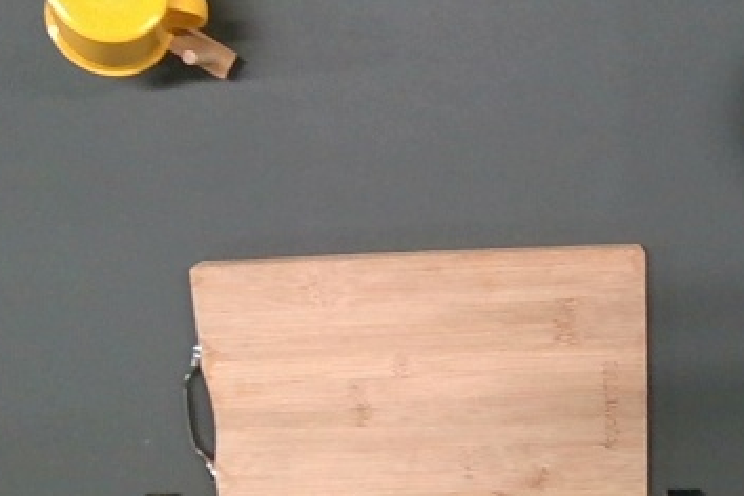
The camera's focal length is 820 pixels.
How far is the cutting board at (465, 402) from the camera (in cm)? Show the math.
Actual size ≈ 32.5 cm
Edge pixels: (212, 410), (645, 397)
Size in the image = √((645 - 212)² + (410 - 397)²) = 433 px
Depth = focal length · actual size / size in the image = 820 · 32.5 / 433 = 61.5 cm
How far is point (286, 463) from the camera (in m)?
0.62
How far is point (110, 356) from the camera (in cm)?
62.2
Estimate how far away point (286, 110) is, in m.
0.58
